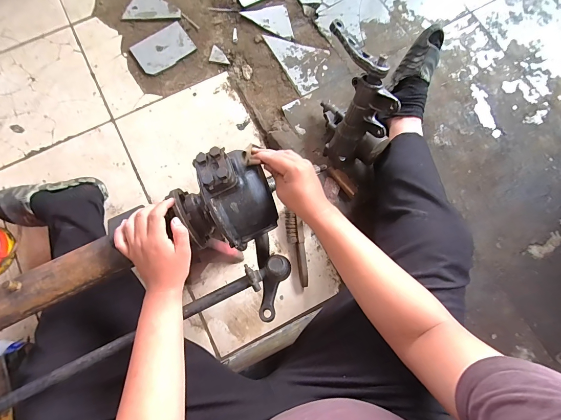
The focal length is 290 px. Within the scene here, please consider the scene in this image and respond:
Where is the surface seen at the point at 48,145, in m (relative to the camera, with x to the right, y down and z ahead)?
(-0.719, -0.199, 0.884)

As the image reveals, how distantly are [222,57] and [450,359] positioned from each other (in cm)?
99.4

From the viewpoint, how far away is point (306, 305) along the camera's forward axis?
79.8cm

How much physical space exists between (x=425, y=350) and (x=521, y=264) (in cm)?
63.9

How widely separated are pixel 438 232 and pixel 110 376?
0.635m

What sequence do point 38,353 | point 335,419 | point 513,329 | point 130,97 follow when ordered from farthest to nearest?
point 130,97
point 513,329
point 38,353
point 335,419

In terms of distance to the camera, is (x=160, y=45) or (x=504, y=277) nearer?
(x=504, y=277)

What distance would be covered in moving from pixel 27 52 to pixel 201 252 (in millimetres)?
912

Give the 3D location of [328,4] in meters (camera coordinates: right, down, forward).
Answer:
(0.167, -0.709, 0.982)

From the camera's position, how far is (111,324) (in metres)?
0.523

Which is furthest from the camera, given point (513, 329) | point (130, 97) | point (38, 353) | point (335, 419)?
point (130, 97)

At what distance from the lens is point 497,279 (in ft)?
2.635

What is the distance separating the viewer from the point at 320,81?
927 millimetres

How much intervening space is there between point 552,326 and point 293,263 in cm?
72.2

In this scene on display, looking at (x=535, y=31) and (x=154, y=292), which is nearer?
(x=154, y=292)

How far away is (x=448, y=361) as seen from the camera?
0.372 m

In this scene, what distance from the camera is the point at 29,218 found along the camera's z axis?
763 mm

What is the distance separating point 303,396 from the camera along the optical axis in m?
0.446

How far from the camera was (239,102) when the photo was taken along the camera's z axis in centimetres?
92.1

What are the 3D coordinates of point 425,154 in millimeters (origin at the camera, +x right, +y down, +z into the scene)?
(360, -138, 710)

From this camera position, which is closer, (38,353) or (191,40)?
(38,353)

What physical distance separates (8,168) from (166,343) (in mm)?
838

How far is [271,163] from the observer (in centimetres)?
47.9
